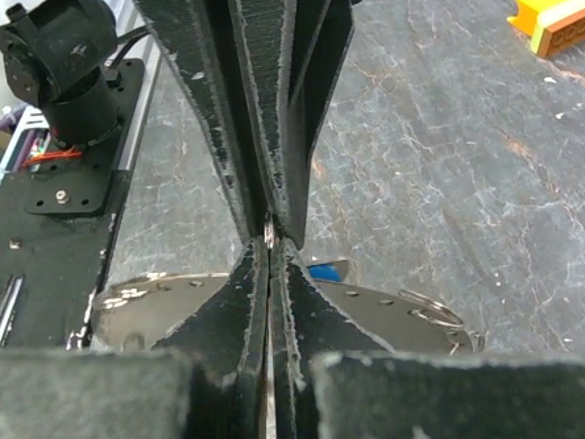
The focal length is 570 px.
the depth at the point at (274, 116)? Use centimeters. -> 14 centimeters
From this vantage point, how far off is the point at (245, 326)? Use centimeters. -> 9 centimeters
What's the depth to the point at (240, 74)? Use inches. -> 5 inches
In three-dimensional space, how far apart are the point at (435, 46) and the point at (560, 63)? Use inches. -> 5 inches
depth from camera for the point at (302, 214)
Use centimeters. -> 16 centimeters
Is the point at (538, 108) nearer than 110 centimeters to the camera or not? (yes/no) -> yes
